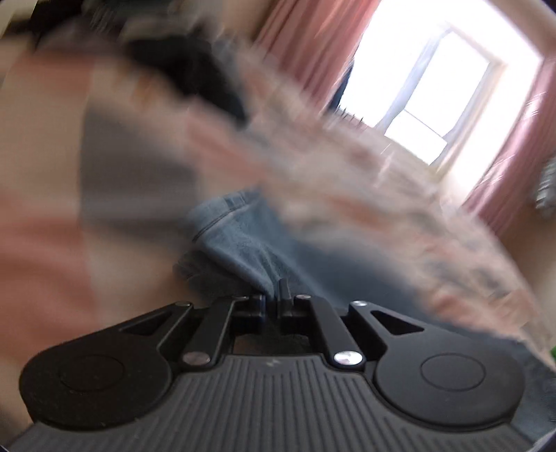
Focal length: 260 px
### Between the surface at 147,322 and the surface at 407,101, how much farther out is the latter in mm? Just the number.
2138

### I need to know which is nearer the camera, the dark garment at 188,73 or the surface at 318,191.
dark garment at 188,73

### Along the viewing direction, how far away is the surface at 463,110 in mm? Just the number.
2029

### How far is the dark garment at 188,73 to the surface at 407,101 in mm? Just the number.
2657

